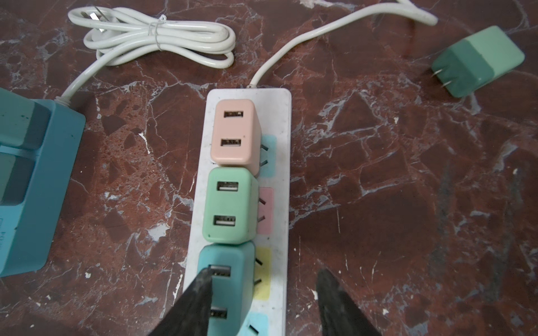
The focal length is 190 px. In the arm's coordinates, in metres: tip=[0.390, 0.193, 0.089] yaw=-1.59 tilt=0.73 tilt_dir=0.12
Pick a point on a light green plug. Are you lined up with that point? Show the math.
Light green plug: at (228, 204)
Where the gripper would land if it went straight down: (268, 258)
Gap right in the image ≈ -0.018 m
Gap up in the image ≈ 0.035 m
Image right, in the arm's axes = (cos(yaw), sin(yaw)) = (cos(-1.59), sin(-1.59)) = (-0.019, -1.000)
Image up, in the arm's axes = (-sin(yaw), cos(yaw)) = (1.000, -0.019)
Move = gap right * image right + gap up * image up = -0.018 * (-0.019, -1.000) + 0.035 * (1.000, -0.019) = (0.035, 0.017) m
Target = tip + move = (0.390, 0.193) + (0.035, 0.017) = (0.425, 0.210) m
Distance to move = sqrt(0.035^2 + 0.017^2) = 0.039 m
Lined up (within 0.02 m)? 0.039 >= 0.02, so no
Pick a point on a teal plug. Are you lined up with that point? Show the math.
Teal plug: at (227, 257)
Where the gripper would land if it went straight down: (268, 258)
Gap right in the image ≈ -0.017 m
Gap up in the image ≈ 0.008 m
Image right, in the arm's axes = (cos(yaw), sin(yaw)) = (cos(-1.59), sin(-1.59)) = (-0.019, -1.000)
Image up, in the arm's axes = (-sin(yaw), cos(yaw)) = (1.000, -0.019)
Move = gap right * image right + gap up * image up = -0.017 * (-0.019, -1.000) + 0.008 * (1.000, -0.019) = (0.008, 0.017) m
Target = tip + move = (0.390, 0.193) + (0.008, 0.017) = (0.398, 0.210) m
Distance to move = sqrt(0.008^2 + 0.017^2) = 0.019 m
Lined up (within 0.02 m)? 0.019 < 0.02, so yes
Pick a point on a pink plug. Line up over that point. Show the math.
Pink plug: at (233, 130)
Where the gripper would land if it went straight down: (268, 258)
Gap right in the image ≈ -0.016 m
Gap up in the image ≈ 0.076 m
Image right, in the arm's axes = (cos(yaw), sin(yaw)) = (cos(-1.59), sin(-1.59)) = (-0.019, -1.000)
Image up, in the arm's axes = (-sin(yaw), cos(yaw)) = (1.000, -0.019)
Move = gap right * image right + gap up * image up = -0.016 * (-0.019, -1.000) + 0.076 * (1.000, -0.019) = (0.076, 0.015) m
Target = tip + move = (0.390, 0.193) + (0.076, 0.015) = (0.466, 0.208) m
Distance to move = sqrt(0.076^2 + 0.015^2) = 0.077 m
Lined up already (within 0.02 m)? 0.077 >= 0.02, so no
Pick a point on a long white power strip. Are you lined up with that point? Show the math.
Long white power strip: at (280, 180)
Where the gripper would land if it went straight down: (268, 258)
Gap right in the image ≈ 0.012 m
Gap up in the image ≈ 0.056 m
Image right, in the arm's axes = (cos(yaw), sin(yaw)) = (cos(-1.59), sin(-1.59)) = (-0.019, -1.000)
Image up, in the arm's axes = (-sin(yaw), cos(yaw)) = (1.000, -0.019)
Move = gap right * image right + gap up * image up = 0.012 * (-0.019, -1.000) + 0.056 * (1.000, -0.019) = (0.056, -0.013) m
Target = tip + move = (0.390, 0.193) + (0.056, -0.013) = (0.446, 0.180) m
Distance to move = sqrt(0.056^2 + (-0.013)^2) = 0.057 m
Lined up (within 0.02 m)? 0.057 >= 0.02, so no
